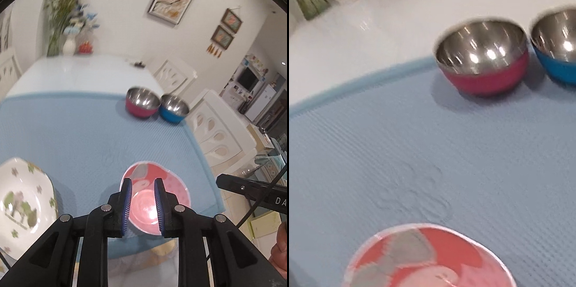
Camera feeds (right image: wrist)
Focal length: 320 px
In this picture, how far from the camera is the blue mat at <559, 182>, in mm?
Approximately 301 mm.
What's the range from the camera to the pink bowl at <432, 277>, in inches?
The camera is 10 in from the pink bowl at <432, 277>.
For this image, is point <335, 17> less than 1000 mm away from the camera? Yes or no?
Yes.
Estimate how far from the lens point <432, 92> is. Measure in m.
Approximately 0.45 m.
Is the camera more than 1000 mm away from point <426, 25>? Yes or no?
No.
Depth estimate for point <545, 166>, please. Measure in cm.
Estimated at 32 cm.
